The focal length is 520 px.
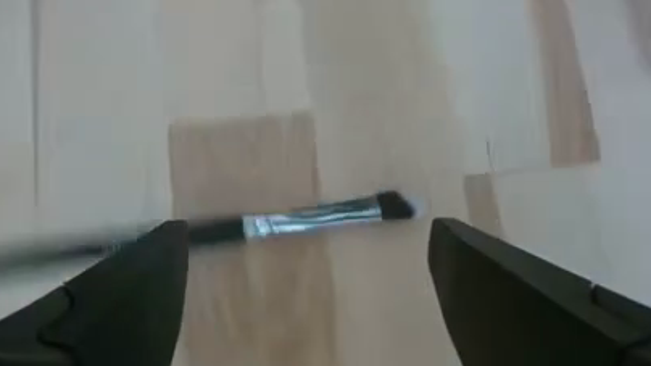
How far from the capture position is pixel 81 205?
152mm

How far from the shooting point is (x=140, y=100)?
0.158m

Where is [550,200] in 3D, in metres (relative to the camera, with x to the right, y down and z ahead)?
(0.068, 0.005, 0.168)

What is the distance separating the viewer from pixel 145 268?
0.079 meters

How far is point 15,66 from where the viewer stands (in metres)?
0.155

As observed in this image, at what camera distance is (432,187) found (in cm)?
16.4

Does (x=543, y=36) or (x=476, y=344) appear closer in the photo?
(x=476, y=344)

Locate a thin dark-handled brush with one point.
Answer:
(194, 229)

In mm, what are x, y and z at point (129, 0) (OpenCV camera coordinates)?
(-64, -59, 162)

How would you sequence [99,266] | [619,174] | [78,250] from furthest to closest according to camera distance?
[619,174]
[78,250]
[99,266]

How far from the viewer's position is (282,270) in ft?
0.511

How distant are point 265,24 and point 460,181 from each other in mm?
79

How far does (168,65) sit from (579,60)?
0.132 metres

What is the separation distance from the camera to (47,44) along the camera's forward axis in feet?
0.514

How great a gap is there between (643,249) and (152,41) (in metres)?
0.165

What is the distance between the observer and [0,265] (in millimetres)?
146

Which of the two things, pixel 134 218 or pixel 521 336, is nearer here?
pixel 521 336

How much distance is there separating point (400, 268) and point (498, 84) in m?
0.066
